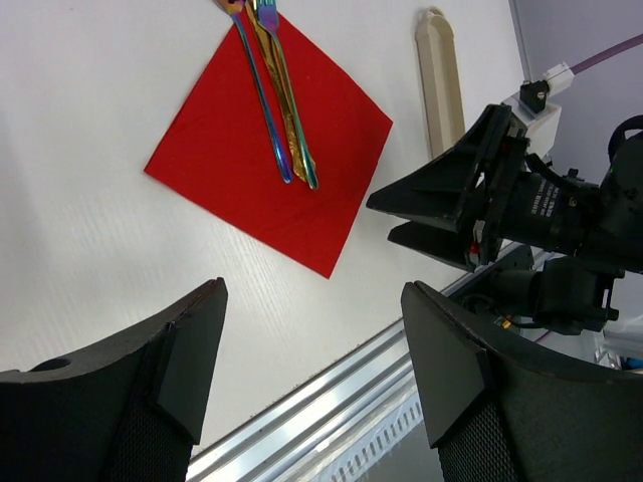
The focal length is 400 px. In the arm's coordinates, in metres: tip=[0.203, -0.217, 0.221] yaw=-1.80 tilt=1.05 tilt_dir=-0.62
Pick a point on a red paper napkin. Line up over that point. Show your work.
Red paper napkin: pixel (213, 156)
Where the gripper would land: (176, 277)
Offset right in the picture: about 0.028 m
Offset up in the picture: about 0.104 m
Picture right, in the arm's axes = (cos(yaw), sin(yaw)) = (cos(-1.80), sin(-1.80)) = (-0.227, -0.974)
Picture up, in the arm's axes = (-sin(yaw), cos(yaw)) = (0.974, -0.227)
Move = offset right * picture right + offset up * picture up = 0.028 * (-0.227, -0.974) + 0.104 * (0.974, -0.227) = (0.095, -0.051) m
Target = tip + move = (0.203, -0.217) + (0.095, -0.051) = (0.298, -0.268) m
Distance to move = sqrt(0.095^2 + (-0.051)^2) = 0.108 m
Lined up before moving (within 0.02 m)? 0.108 >= 0.02, so no
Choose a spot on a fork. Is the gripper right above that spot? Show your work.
Fork: pixel (268, 15)
Where the gripper would land: (176, 277)
Offset right in the picture: about 0.074 m
Offset up in the picture: about 0.241 m
Picture right, in the arm's axes = (cos(yaw), sin(yaw)) = (cos(-1.80), sin(-1.80)) = (-0.227, -0.974)
Picture up, in the arm's axes = (-sin(yaw), cos(yaw)) = (0.974, -0.227)
Move = offset right * picture right + offset up * picture up = 0.074 * (-0.227, -0.974) + 0.241 * (0.974, -0.227) = (0.218, -0.127) m
Target = tip + move = (0.203, -0.217) + (0.218, -0.127) = (0.421, -0.344) m
Distance to move = sqrt(0.218^2 + (-0.127)^2) = 0.252 m
Lined up (within 0.02 m)? 0.252 >= 0.02, so no
